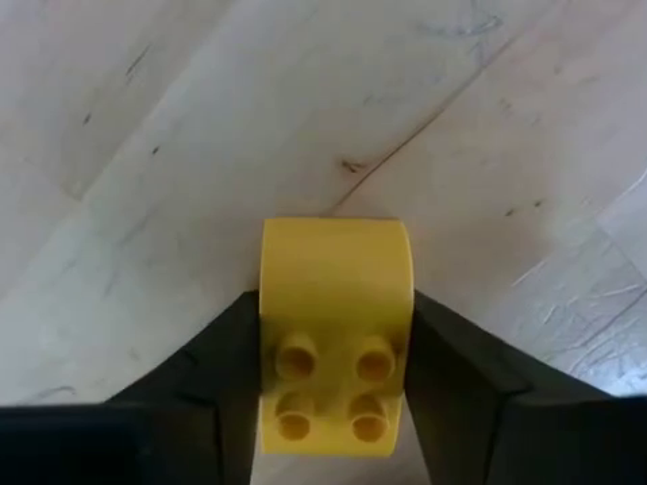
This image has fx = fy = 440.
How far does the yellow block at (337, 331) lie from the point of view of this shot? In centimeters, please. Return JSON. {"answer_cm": 9.1}
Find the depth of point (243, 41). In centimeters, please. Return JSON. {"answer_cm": 8.8}
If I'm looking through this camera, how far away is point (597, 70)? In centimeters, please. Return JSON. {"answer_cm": 9.4}
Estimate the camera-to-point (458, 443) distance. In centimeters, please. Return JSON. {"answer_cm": 7.4}
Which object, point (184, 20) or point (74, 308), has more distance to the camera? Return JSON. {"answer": "point (74, 308)"}
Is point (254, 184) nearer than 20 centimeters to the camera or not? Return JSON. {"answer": true}
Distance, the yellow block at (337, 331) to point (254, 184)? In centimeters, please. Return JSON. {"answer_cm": 3.7}
